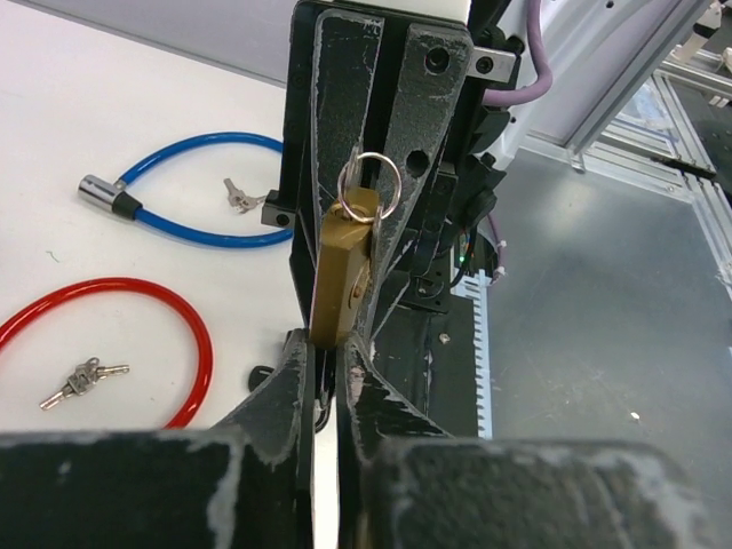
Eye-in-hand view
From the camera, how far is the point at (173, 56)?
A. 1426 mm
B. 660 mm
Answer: B. 660 mm
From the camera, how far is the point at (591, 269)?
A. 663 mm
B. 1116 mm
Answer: A. 663 mm
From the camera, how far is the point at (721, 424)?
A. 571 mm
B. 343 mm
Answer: A. 571 mm
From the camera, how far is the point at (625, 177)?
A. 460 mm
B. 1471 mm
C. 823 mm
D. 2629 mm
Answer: C. 823 mm
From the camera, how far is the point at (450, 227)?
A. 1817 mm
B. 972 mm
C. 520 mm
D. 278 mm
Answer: C. 520 mm
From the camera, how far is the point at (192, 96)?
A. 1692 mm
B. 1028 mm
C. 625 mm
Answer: C. 625 mm
